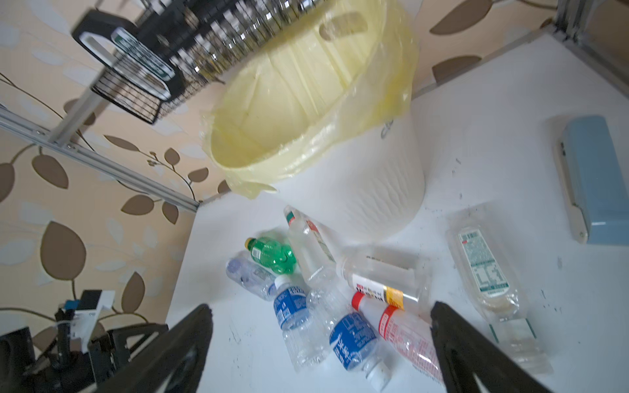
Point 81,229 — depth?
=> 62.9 cm
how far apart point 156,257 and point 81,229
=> 21.2 cm
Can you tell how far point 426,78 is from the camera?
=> 52.7 cm
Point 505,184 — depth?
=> 35.3 cm
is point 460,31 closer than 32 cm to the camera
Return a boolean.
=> false
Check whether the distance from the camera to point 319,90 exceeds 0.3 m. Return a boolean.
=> true
